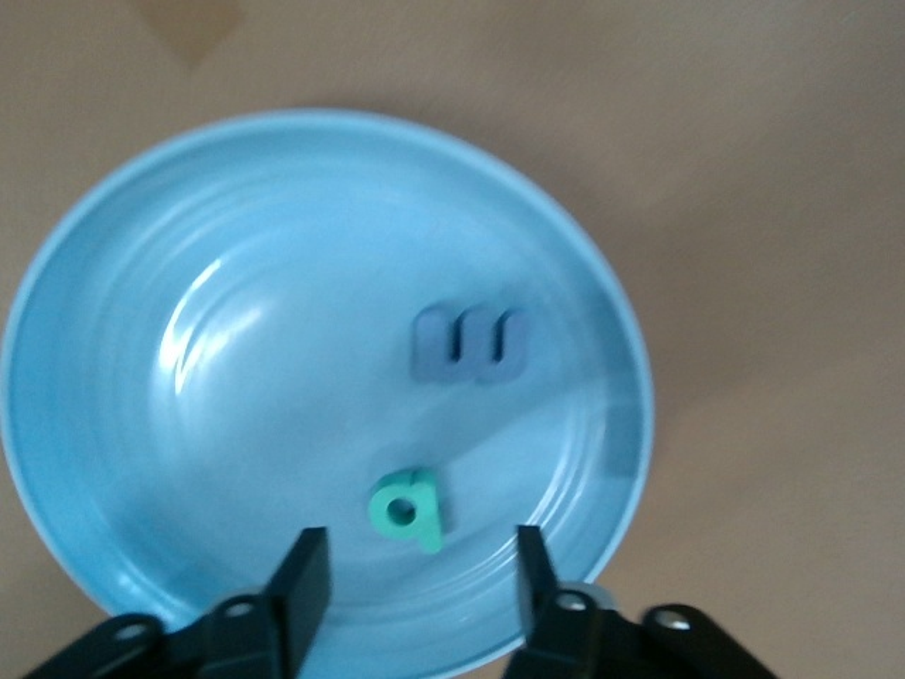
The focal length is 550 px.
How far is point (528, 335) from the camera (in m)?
0.18
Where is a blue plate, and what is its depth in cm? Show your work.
Position in the image: (113, 425)
Endpoints: (20, 287), (639, 496)
Span in pixels = √((639 − 20)² + (496 − 287)²) = 653 px
Real span ≈ 19.4 cm
Distance = focal length × real span ÷ span in pixels = 550 × 19.4 ÷ 653 = 16.3 cm
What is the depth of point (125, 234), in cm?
15.6
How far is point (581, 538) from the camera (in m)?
0.19
